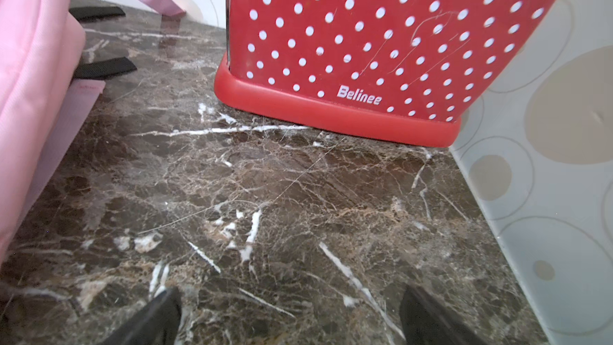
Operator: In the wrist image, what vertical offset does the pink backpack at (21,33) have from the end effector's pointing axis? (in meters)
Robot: Jog 0.093 meters up.
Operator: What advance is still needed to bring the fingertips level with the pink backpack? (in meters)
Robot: Still 0.096 meters.
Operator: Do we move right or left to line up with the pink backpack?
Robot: Left for the pink backpack.
